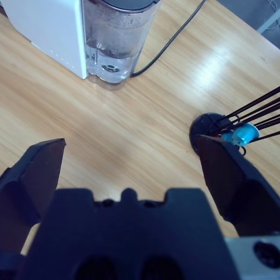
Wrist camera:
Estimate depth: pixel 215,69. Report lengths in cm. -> about 42.4 centimeters
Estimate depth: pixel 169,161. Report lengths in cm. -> about 33.7 centimeters
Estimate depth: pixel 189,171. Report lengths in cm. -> about 34.2 centimeters
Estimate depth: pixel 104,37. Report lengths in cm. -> about 22.9 centimeters
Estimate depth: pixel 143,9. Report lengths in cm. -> about 19.6 centimeters
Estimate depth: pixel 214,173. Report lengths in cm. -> about 10.0 centimeters
